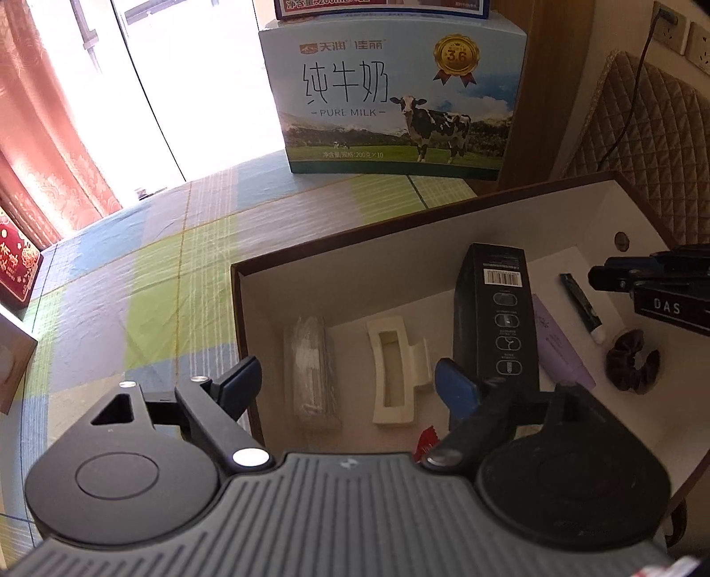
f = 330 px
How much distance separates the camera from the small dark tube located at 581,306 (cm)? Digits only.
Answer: 27.0
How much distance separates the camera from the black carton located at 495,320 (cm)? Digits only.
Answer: 20.1
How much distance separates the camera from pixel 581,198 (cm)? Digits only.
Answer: 24.2
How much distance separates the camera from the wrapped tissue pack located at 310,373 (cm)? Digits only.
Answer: 22.9
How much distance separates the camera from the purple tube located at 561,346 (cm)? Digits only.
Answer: 24.3
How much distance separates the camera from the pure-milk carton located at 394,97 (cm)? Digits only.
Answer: 31.2
